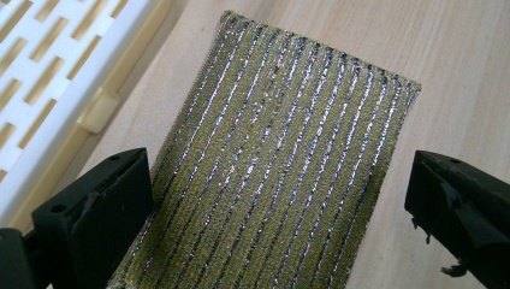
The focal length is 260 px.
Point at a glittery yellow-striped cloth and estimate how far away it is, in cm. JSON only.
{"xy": [270, 170], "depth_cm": 10.1}
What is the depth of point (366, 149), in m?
0.115
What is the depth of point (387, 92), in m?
0.121
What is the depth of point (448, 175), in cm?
7.3
